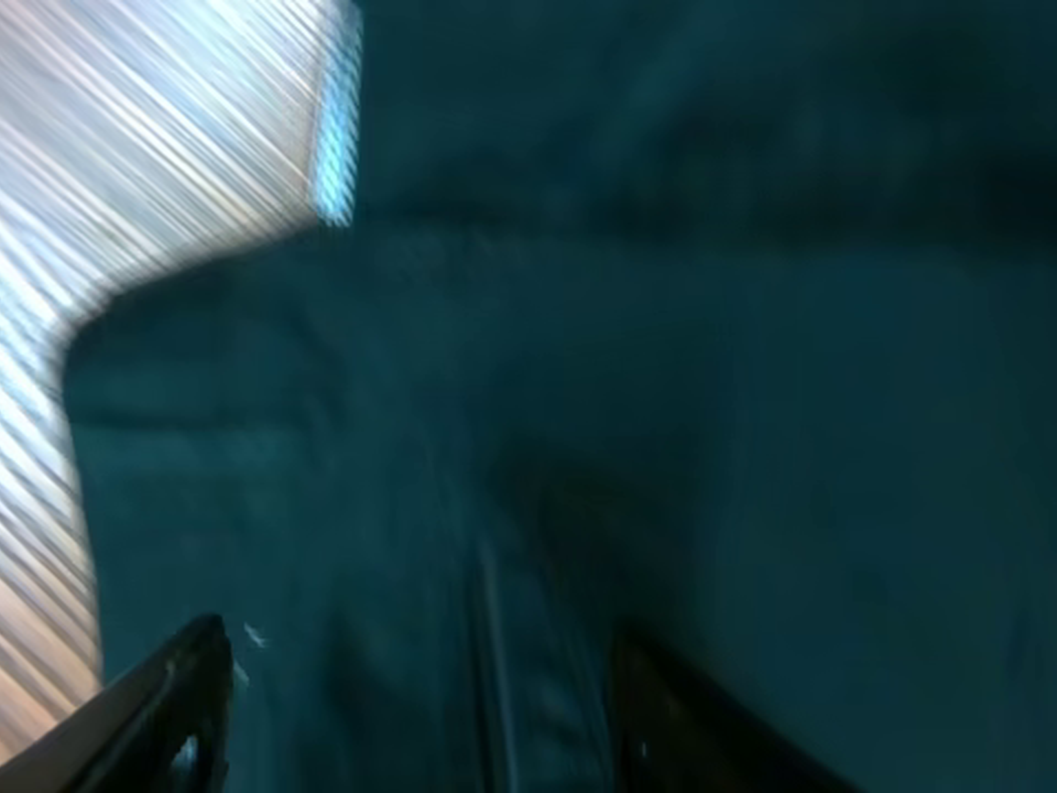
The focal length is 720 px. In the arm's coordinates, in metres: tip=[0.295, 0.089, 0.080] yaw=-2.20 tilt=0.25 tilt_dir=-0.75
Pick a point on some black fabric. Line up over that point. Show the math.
Black fabric: pixel (694, 342)
Going straight down, the gripper lands at: (409, 452)
Error right in the image ≈ 0.073 m
Error up in the image ≈ 0.030 m
Image right, in the arm's axes = (cos(yaw), sin(yaw)) = (cos(-2.20), sin(-2.20)) = (-0.589, -0.808)
Image up, in the arm's axes = (-sin(yaw), cos(yaw)) = (0.808, -0.589)
Move = error right × image right + error up × image up = 0.073 × (-0.589, -0.808) + 0.030 × (0.808, -0.589) = (-0.019, -0.077) m
Goal = tip + move = (0.295, 0.089) + (-0.019, -0.077) = (0.276, 0.012) m
Distance to move = √((-0.019)² + (-0.077)²) = 0.079 m
Lined up already (within 0.02 m)? 0.079 ≥ 0.02, so no
